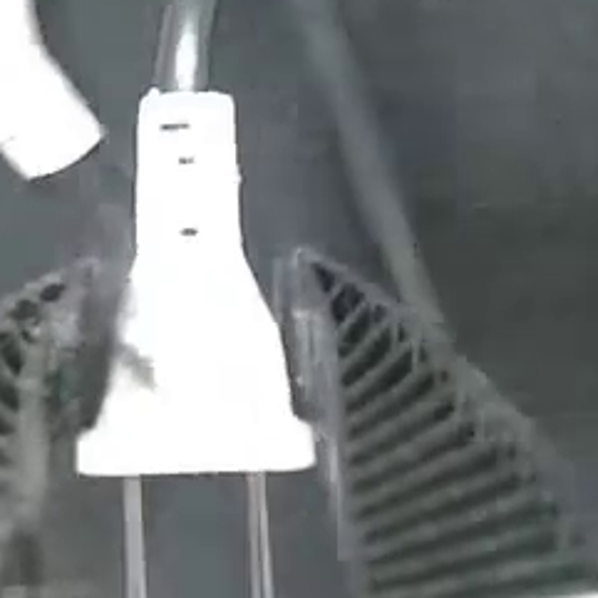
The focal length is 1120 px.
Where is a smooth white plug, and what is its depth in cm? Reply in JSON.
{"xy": [204, 405], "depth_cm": 11.4}
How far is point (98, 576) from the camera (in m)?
0.187
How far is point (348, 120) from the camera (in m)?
0.173
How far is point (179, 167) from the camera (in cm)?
12.6
